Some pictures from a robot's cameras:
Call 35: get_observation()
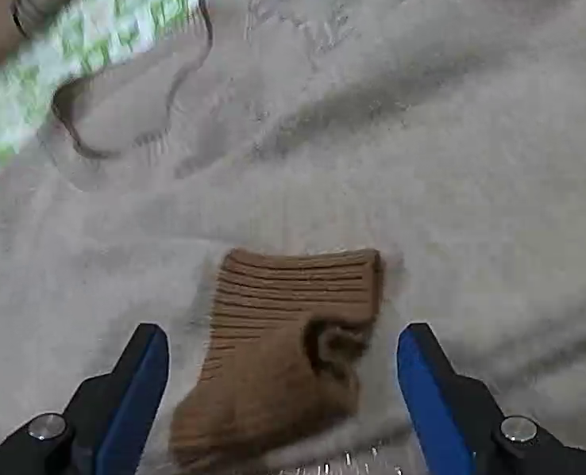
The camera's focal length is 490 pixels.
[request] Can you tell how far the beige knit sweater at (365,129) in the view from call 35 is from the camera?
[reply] 18.5 centimetres
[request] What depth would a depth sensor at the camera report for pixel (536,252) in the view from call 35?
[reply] 12.1 centimetres
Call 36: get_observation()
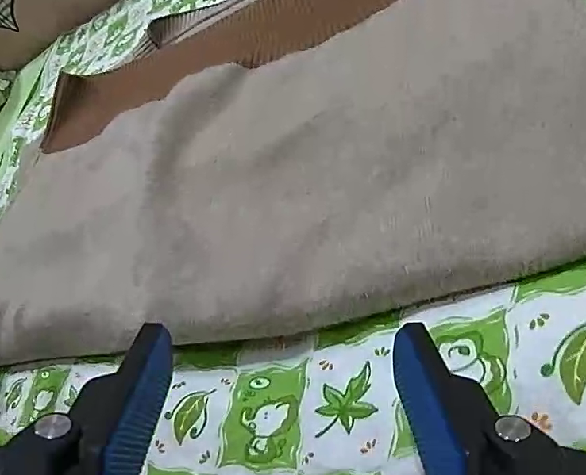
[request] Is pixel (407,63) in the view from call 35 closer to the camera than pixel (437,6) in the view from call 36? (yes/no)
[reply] yes
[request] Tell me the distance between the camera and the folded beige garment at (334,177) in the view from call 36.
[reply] 22.2 centimetres
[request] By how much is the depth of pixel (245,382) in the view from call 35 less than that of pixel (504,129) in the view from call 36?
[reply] 2.9 centimetres
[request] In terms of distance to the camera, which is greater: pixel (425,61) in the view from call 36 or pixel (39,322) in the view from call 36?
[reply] pixel (39,322) in the view from call 36
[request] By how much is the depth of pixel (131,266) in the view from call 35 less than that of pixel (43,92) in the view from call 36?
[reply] 35.3 centimetres
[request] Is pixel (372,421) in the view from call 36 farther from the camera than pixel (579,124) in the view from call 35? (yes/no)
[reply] yes
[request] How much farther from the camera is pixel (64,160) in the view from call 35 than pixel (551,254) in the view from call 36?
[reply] 16.3 centimetres
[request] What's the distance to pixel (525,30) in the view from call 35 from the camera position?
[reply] 14.9 centimetres
